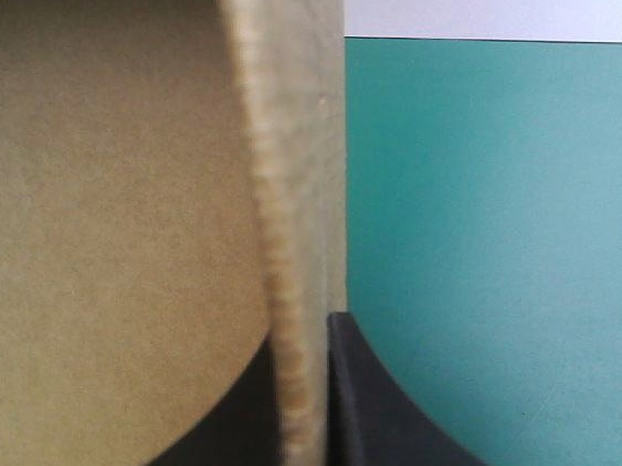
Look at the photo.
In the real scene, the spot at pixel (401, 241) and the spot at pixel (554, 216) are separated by 11.5 centimetres, point to point.
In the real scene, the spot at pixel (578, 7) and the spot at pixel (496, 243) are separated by 23.9 centimetres, point to point.
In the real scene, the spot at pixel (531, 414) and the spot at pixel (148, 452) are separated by 25.5 centimetres, point to point.
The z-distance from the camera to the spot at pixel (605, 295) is 37.4 centimetres.
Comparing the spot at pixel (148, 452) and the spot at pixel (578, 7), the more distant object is the spot at pixel (578, 7).
